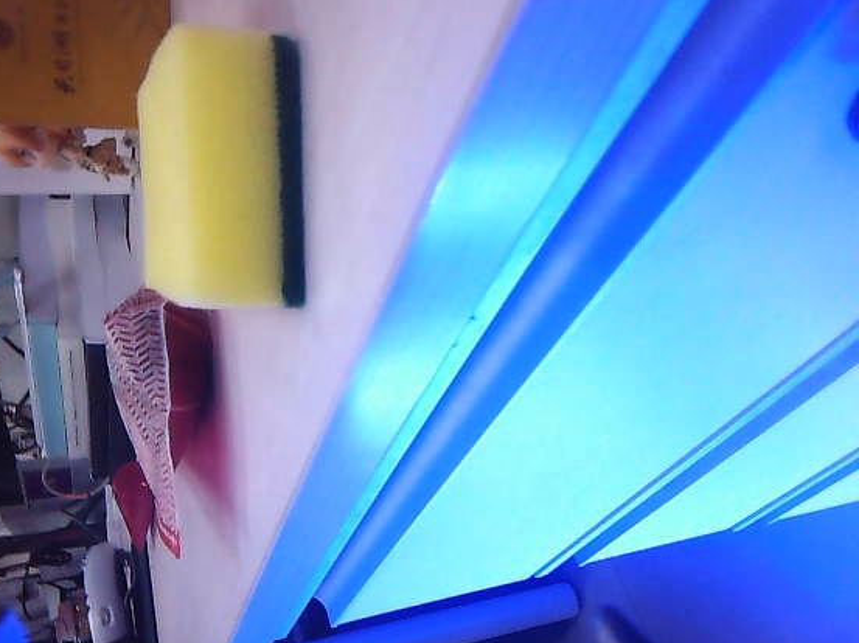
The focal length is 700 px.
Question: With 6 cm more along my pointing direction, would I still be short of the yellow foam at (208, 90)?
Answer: yes

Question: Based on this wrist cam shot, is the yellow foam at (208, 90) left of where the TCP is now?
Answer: yes

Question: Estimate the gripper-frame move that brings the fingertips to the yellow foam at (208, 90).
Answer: left: 3.3 cm, up: 4.2 cm, forward: 11.6 cm

